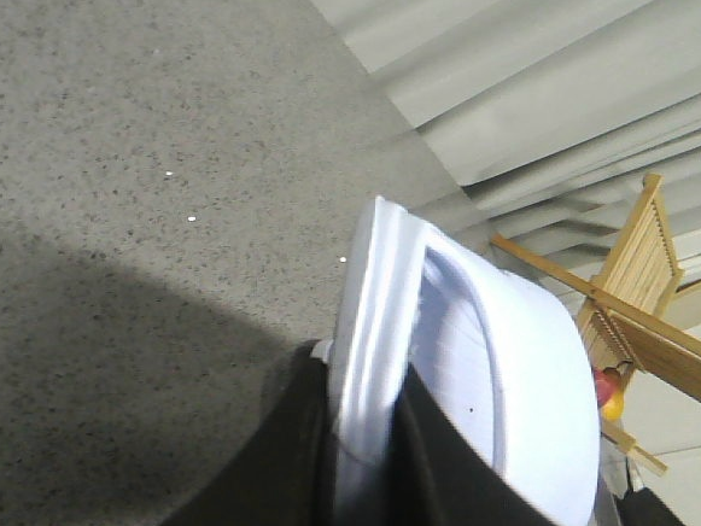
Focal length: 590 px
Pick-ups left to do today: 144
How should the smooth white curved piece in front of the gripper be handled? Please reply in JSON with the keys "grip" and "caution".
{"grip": "hold it gently but securely by the rim", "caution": "avoid knocking it on the hard surface, as it may chip or break"}

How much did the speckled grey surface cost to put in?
I can't tell what the speckled grey surface cost from a photo.

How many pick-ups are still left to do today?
There are 144 pick-ups left to do today.

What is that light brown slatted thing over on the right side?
A wooden rack

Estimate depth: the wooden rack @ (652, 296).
Its depth is about 114.7 centimetres.

